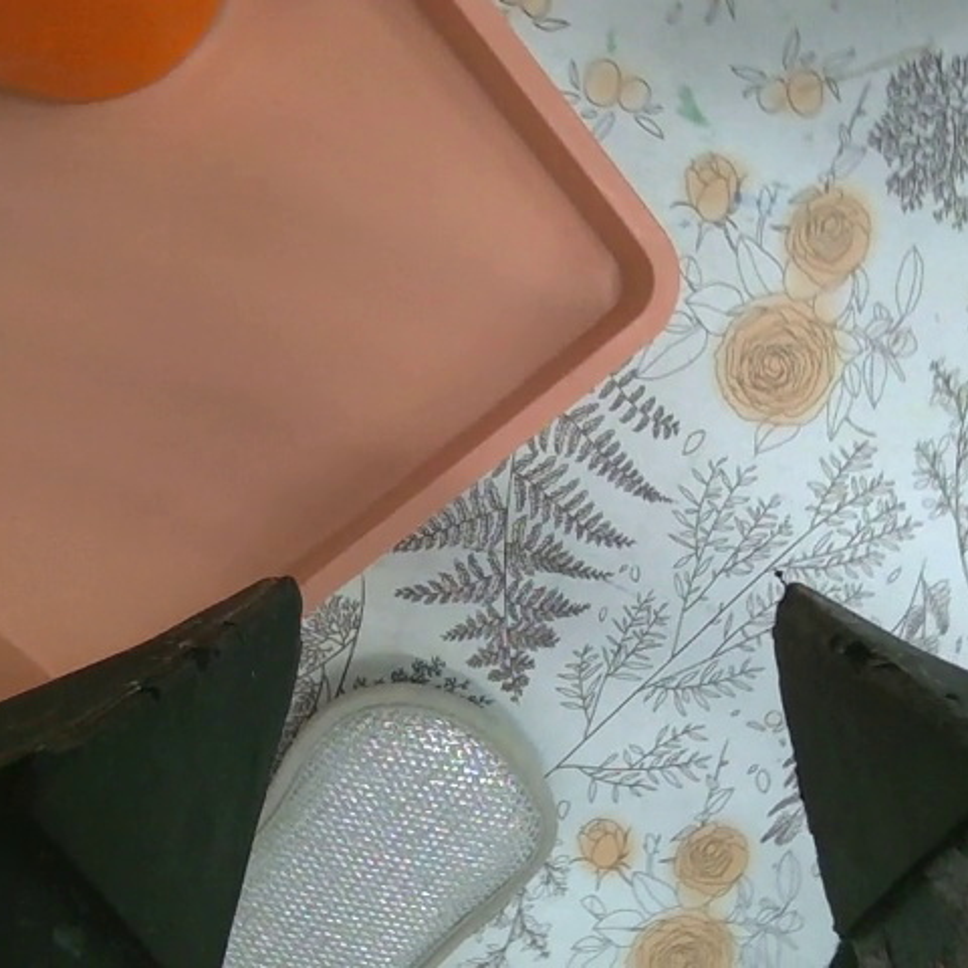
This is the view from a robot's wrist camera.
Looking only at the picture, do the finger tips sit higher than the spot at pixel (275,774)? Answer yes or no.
yes

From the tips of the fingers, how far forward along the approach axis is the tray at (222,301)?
113 mm

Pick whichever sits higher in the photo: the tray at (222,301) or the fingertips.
the tray at (222,301)

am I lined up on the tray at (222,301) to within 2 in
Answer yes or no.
no

